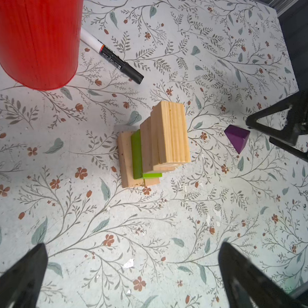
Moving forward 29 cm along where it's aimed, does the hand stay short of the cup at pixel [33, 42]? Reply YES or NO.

NO

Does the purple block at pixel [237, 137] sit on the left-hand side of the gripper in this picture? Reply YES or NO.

NO

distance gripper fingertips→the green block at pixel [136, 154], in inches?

about 6 in

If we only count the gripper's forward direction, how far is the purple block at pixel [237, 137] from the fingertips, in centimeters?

about 27 cm

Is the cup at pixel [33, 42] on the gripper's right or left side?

left

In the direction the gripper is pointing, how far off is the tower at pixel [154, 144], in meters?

about 0.11 m

